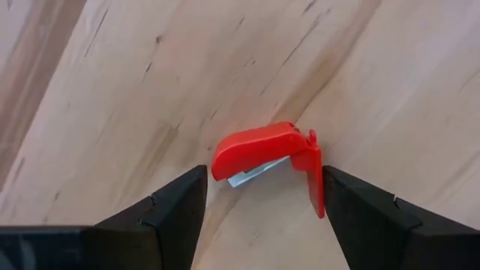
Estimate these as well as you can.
**Which horizontal and vertical shift centers the end effector on the red stapler seen at column 267, row 153 (millimeters)?**
Right by 0 mm and up by 16 mm.

**Can you tell how far the red stapler seen at column 267, row 153 is from the camera (millimeters)?**
About 97 mm.

